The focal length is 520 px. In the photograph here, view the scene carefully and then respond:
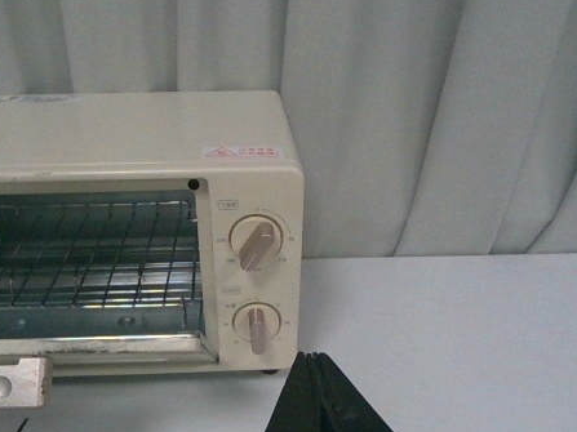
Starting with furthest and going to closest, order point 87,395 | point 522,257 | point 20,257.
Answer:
point 522,257 → point 20,257 → point 87,395

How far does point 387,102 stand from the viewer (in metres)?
0.530

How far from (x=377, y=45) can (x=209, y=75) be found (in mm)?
161

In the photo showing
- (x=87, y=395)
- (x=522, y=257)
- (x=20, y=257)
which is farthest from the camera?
(x=522, y=257)

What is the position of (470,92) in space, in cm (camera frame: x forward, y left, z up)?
(50.5, -17.0, 11.6)

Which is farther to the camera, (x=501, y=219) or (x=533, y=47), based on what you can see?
(x=501, y=219)

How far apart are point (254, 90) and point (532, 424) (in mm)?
382

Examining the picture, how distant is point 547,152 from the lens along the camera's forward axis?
1.864ft

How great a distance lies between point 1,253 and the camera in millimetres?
504

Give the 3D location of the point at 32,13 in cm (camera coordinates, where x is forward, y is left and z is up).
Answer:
(45.7, 23.2, 18.4)

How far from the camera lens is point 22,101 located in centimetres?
46.0

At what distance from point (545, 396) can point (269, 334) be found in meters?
0.249

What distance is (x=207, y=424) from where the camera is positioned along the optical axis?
15.66 inches

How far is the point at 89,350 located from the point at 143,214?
177mm

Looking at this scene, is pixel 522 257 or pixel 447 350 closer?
pixel 447 350

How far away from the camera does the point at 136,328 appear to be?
43.5 centimetres

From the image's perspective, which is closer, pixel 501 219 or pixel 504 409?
pixel 504 409

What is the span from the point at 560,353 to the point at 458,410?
138mm

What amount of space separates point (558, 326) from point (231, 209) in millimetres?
383

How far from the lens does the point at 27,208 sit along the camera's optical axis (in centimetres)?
50.7

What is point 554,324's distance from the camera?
0.536 m

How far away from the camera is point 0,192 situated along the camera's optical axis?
1.066 ft

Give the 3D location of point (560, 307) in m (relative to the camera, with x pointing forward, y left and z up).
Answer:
(0.562, -0.289, -0.098)
